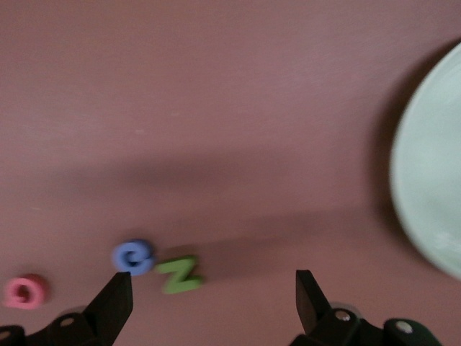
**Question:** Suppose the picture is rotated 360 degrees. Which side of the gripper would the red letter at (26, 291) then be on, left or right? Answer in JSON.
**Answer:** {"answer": "left"}

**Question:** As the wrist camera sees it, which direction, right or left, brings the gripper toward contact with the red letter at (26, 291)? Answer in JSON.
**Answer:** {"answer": "left"}

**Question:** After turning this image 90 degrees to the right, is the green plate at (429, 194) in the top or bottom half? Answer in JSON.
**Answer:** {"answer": "bottom"}

